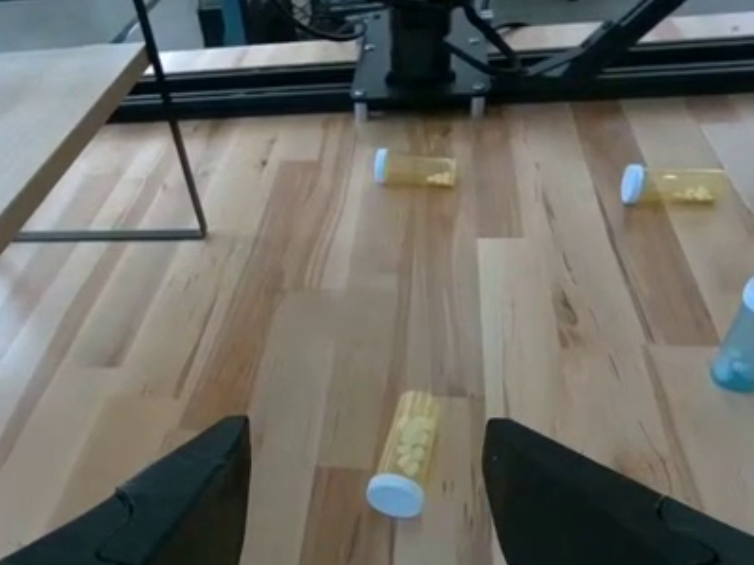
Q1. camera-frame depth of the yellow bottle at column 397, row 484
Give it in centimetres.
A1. 28.0 cm

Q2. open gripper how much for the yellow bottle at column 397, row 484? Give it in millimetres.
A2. 23 mm

